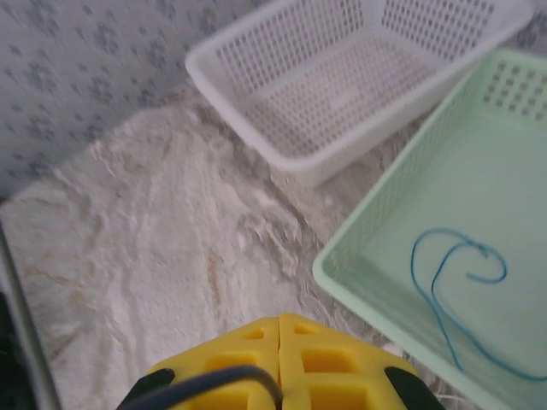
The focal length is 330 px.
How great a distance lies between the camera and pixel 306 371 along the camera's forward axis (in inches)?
2.67

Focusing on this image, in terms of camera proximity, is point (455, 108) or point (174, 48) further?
point (174, 48)

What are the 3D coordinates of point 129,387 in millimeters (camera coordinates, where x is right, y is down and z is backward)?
(-151, 189, -343)

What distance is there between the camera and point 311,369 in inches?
2.80

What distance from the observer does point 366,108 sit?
463mm

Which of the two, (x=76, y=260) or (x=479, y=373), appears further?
(x=76, y=260)

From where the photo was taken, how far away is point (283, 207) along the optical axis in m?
0.416

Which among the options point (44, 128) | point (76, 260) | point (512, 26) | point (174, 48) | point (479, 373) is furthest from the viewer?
point (174, 48)

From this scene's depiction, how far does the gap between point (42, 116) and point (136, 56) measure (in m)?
0.183

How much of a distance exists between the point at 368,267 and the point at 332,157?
0.127 metres

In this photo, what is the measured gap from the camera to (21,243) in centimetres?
47.1

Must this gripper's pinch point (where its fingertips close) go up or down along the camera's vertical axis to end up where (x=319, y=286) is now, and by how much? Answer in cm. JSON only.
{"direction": "down", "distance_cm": 5.2}

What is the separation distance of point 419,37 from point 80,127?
57.9cm

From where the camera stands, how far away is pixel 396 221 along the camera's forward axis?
0.374 metres

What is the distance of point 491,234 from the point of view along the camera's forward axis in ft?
1.137

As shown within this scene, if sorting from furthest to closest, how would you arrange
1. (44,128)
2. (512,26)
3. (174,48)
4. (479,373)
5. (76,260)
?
(174,48) > (44,128) > (76,260) > (512,26) > (479,373)

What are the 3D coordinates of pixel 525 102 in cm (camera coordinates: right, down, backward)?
(29.0, -12.0, -38.3)

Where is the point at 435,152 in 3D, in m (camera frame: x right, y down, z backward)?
(0.194, -0.064, -0.401)

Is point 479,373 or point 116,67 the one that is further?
point 116,67

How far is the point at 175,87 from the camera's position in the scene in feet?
1.918

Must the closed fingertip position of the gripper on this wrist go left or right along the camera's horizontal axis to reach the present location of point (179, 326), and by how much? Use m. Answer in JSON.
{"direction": "left", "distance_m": 0.106}

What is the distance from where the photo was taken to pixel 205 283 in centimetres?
38.5

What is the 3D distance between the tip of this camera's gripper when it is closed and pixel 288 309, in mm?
269

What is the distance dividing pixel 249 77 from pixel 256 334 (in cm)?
47.2

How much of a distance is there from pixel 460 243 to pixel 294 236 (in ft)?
0.583

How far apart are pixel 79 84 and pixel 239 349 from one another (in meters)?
0.614

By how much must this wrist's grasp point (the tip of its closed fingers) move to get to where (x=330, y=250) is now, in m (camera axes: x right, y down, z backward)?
(0.047, 0.004, -0.196)
